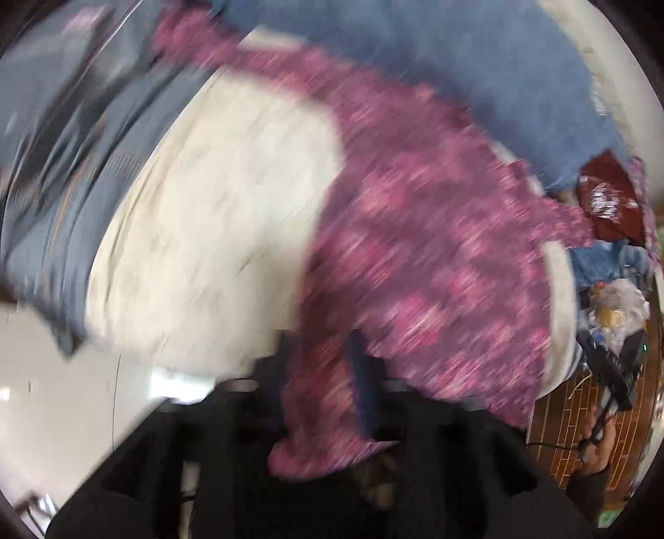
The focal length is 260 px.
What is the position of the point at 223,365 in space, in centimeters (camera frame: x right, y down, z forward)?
(-7.2, 6.6, 16.7)

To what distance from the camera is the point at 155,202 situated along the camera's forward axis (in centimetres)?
17.8

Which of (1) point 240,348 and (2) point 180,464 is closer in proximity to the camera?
(2) point 180,464

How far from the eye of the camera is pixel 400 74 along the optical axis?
1.168 feet

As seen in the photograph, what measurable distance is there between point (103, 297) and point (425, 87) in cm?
56.8

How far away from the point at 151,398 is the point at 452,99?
2.094 feet

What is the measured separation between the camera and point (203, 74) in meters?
0.234

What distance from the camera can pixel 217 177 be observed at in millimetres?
203

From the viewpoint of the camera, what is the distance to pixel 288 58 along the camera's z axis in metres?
0.270

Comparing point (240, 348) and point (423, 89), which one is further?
point (423, 89)

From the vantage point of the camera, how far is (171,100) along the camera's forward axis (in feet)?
0.696

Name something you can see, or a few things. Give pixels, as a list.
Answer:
- brick-pattern floor (581, 414)
- plastic bag (618, 306)
- maroon garment (606, 199)
- cream-white round table (216, 216)
- pink patterned garment (423, 232)

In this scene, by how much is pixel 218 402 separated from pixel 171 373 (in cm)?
11.9

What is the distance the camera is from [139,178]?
17.8 centimetres

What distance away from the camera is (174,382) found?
0.150 meters

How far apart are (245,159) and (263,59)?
0.192 m

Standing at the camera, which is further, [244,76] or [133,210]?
[244,76]

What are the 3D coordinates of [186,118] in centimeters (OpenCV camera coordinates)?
(-14.7, -16.8, 20.9)
